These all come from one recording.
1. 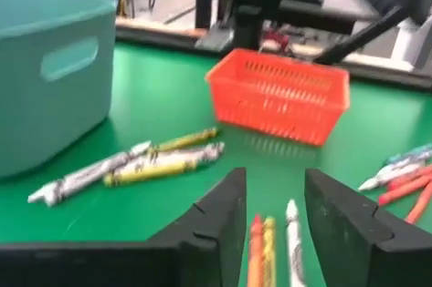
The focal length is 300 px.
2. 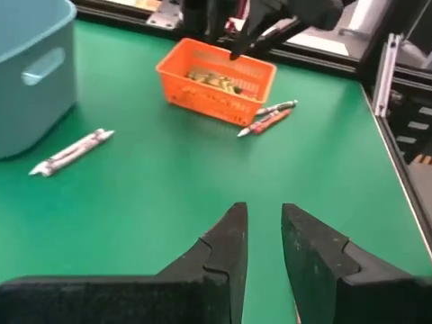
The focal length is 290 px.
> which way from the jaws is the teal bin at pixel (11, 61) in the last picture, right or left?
left
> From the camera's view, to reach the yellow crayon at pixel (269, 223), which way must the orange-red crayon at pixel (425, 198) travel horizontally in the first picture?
left
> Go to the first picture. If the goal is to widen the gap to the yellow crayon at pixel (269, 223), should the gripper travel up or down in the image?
up
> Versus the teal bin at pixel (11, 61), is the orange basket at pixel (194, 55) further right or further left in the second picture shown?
right
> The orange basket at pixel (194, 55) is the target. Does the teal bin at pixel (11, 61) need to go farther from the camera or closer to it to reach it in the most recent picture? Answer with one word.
farther
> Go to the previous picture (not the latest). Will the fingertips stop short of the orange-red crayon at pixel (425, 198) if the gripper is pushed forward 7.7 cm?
yep
